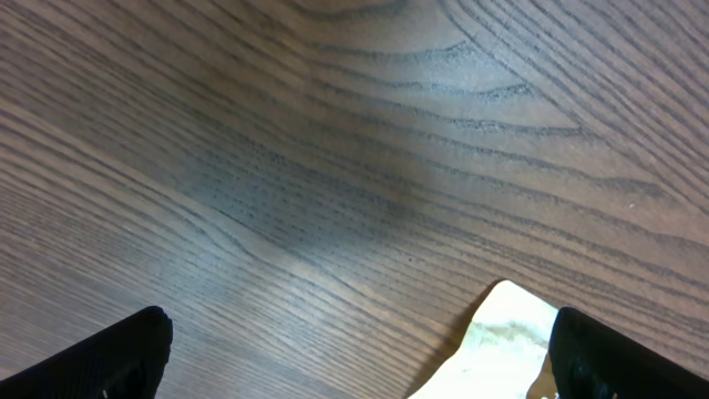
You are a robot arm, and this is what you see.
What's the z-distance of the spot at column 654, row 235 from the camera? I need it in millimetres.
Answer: 180 millimetres.
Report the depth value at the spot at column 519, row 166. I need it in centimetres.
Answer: 16.6 centimetres.
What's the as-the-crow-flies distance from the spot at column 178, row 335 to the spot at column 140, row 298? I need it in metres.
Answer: 0.030 metres.
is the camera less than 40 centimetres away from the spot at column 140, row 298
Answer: Yes.
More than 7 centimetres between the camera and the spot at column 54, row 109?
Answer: Yes.
